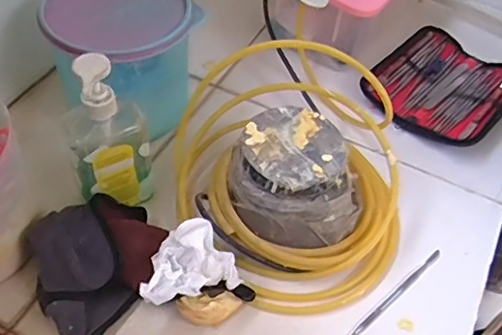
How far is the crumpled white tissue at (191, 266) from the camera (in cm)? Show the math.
Edges: (138, 289), (237, 268)
Actual span ≈ 9.7 cm
Span in the image = √((237 − 138)² + (289 − 268)²) = 101 px
Focal length ≈ 540 px
Distance = focal length × actual span / span in the image = 540 × 9.7 / 101 = 51.9 cm
